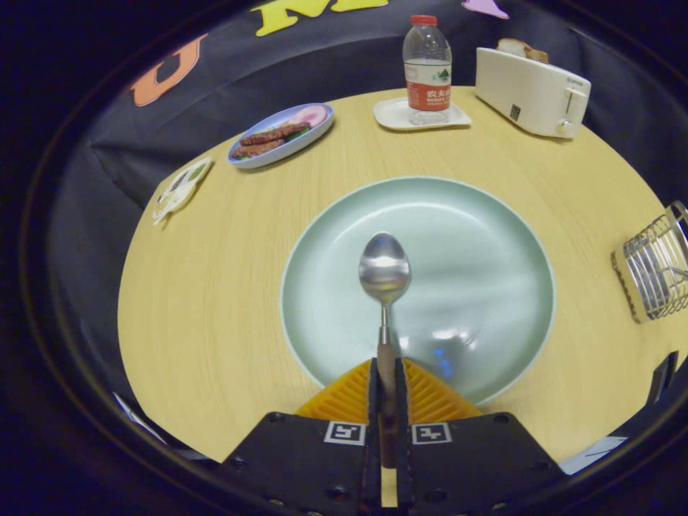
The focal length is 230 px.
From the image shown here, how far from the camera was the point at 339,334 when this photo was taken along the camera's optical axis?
17.1cm

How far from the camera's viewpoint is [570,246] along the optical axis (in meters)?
0.142

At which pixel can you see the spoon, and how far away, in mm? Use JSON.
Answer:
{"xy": [385, 271], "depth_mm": 176}

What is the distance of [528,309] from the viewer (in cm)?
13.0

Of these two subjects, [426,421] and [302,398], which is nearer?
[426,421]

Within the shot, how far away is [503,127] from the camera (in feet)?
0.799

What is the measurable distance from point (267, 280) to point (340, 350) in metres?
0.109

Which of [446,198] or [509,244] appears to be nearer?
[509,244]

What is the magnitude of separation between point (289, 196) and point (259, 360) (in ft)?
0.704

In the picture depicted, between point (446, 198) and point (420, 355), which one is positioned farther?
point (446, 198)

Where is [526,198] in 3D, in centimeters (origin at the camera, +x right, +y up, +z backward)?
(18.9, 7.6, -18.1)

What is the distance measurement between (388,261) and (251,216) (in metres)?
0.198

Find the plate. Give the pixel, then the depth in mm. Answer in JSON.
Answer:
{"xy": [486, 237], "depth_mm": 170}

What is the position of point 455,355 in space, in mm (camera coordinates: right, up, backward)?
(77, -82, -138)

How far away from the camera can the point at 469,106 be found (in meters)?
0.293

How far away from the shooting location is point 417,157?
0.250m

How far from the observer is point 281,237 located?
0.807 ft

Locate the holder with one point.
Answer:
(658, 269)

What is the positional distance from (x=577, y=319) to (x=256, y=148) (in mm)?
492

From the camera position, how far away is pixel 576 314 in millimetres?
115
